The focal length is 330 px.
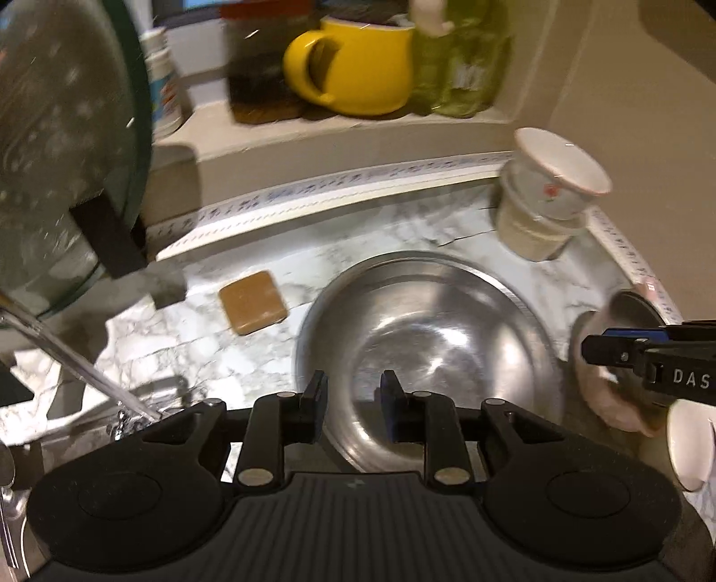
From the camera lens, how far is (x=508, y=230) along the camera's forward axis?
0.34 meters

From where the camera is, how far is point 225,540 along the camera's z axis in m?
0.04

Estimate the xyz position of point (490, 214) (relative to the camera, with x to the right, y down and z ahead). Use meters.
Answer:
(0.172, -0.099, 0.386)

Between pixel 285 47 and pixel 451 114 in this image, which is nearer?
pixel 285 47

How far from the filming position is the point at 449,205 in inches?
14.48

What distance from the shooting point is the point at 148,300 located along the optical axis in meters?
0.27

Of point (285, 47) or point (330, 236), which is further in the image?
point (330, 236)

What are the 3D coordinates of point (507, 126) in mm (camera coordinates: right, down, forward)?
(171, -187, 311)

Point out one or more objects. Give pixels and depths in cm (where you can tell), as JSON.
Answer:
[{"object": "brown soap bar", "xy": [253, 301], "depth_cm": 27.2}, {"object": "large steel bowl", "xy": [425, 340]}, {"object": "tap", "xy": [72, 358], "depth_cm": 11.2}, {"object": "glass lid", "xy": [58, 147]}]

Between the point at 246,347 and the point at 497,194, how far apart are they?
1.111 feet

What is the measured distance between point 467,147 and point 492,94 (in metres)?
0.08

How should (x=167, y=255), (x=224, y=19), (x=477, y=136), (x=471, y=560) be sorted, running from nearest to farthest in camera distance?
(x=471, y=560) → (x=224, y=19) → (x=167, y=255) → (x=477, y=136)

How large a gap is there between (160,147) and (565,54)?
1.351 ft

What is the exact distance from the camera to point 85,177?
14.8 centimetres

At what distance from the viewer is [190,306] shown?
0.904 ft

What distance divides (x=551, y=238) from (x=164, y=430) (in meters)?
0.37

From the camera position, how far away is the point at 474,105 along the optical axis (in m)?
0.28

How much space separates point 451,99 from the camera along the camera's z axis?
266 mm
